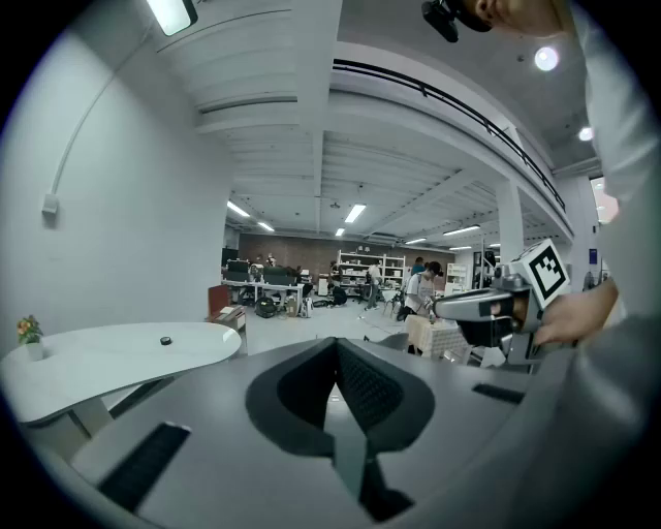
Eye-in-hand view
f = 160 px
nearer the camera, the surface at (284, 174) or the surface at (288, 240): surface at (284, 174)
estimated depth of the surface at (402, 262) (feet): 16.8
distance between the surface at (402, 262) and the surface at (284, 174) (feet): 14.7
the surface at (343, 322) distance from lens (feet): 11.4
